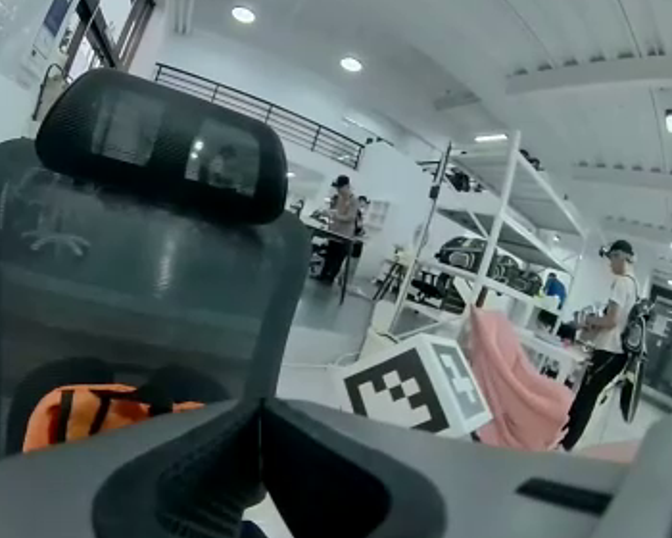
Q1. Compute the depth of the bag near 79,417 in camera coordinates. I need it in m. Format: JSON
A1. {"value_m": 0.18}

Q2. What's the distance to the spot at 336,289 from the camera position in m? Format: JSON
A2. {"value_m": 4.09}

Q3. How far away from the viewer does the spot at 73,350 sit in m? Format: JSON
A3. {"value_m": 0.26}

